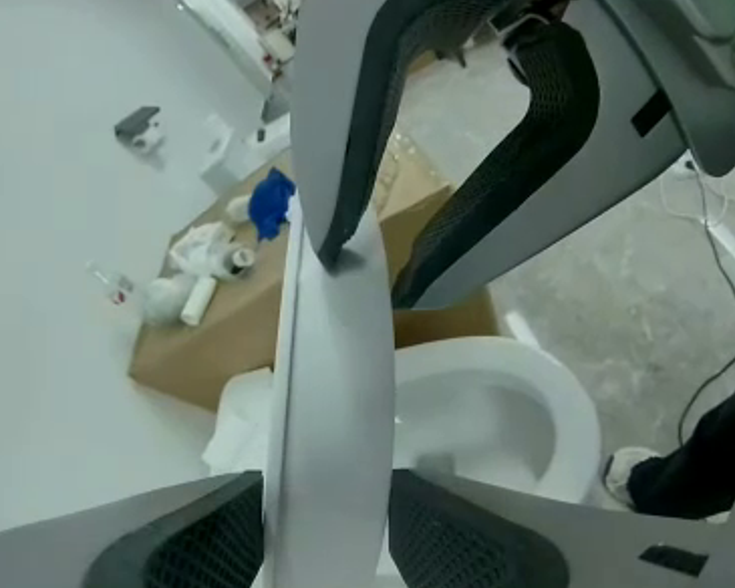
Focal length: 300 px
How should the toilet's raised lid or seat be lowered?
Slowly, keeping hold so it doesn't slam.

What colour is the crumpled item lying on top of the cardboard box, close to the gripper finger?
The crumpled item is bright blue.

Estimate depth: the bowl at (x=498, y=411). Measure in inches. Round it.
18

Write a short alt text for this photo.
Robot grippers hold the raised seat or lid of a white toilet, with a cardboard box of assorted items behind it.

Now find how far pixel (x=198, y=61) is from the lid at (x=333, y=393). Measure in inches. Round it.
117

So how far away from us is pixel (x=176, y=246) in this picture (inches)? Round it.
25

Could you estimate how far pixel (x=321, y=236) is from the camera (inches)? Round it.
4

